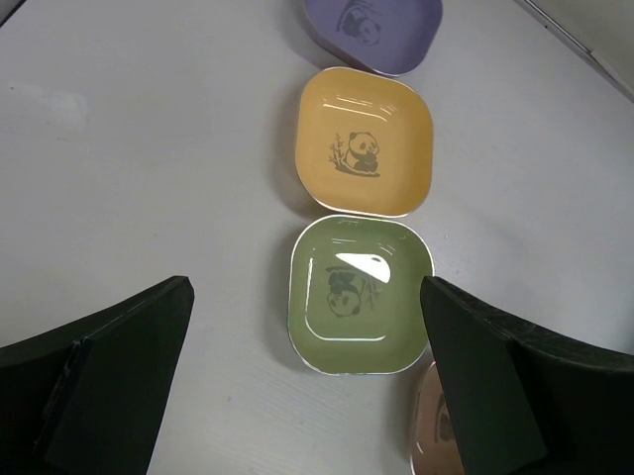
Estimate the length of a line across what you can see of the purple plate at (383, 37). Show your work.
Real span ≈ 13.1 cm
Opposite edges: (314, 38), (433, 38)
Span in pixels = 433 - 314 = 119 px
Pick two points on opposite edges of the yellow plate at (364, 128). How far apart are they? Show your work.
Real span ≈ 13.9 cm
Opposite edges: (298, 134), (431, 149)
Span in pixels = √((431 - 298)² + (149 - 134)²) = 134 px
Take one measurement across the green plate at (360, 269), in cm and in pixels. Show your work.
Real span ≈ 14.6 cm
Opposite edges: (355, 373), (365, 218)
Span in pixels = √((365 - 355)² + (373 - 218)²) = 155 px
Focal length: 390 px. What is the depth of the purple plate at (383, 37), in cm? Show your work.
Distance = focal length × real span / span in pixels = 390 × 13.1 / 119 = 42.9 cm
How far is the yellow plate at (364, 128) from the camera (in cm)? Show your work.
Distance = focal length × real span / span in pixels = 390 × 13.9 / 134 = 40.5 cm
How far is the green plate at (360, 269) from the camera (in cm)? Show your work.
Distance = focal length × real span / span in pixels = 390 × 14.6 / 155 = 36.7 cm
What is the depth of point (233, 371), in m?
0.34
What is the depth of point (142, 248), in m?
0.33
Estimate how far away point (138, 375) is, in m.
0.11
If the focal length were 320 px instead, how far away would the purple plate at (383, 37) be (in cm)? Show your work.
Distance = focal length × real span / span in pixels = 320 × 13.1 / 119 = 35.2 cm
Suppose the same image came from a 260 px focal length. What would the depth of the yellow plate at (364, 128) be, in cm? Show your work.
Distance = focal length × real span / span in pixels = 260 × 13.9 / 134 = 27.0 cm
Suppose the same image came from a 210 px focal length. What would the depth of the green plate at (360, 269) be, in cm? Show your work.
Distance = focal length × real span / span in pixels = 210 × 14.6 / 155 = 19.8 cm
